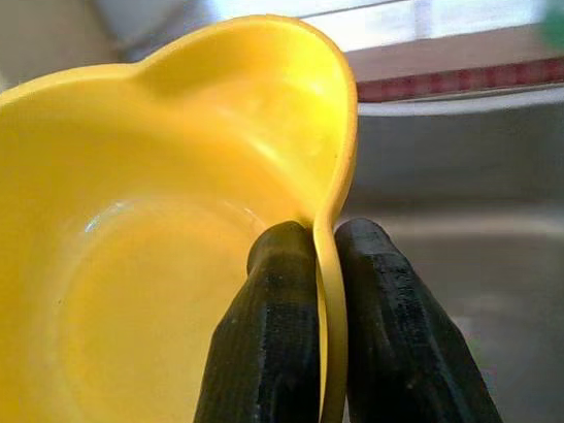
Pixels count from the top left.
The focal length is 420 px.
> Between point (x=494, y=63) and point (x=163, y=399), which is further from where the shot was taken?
My answer is point (x=494, y=63).
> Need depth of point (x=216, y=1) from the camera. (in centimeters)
Roughly 38.1 centimeters from the viewpoint.
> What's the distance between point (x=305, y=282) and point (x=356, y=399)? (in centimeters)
About 2.0 centimeters, straight-line.
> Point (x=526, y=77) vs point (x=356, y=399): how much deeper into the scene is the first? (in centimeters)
Point (x=526, y=77) sits 23.7 centimeters further back.
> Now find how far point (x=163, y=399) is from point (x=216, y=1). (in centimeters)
Just about 36.4 centimeters.
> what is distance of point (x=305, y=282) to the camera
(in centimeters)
Around 6.9 centimeters.
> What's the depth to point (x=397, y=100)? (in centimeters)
Its depth is about 33.1 centimeters.
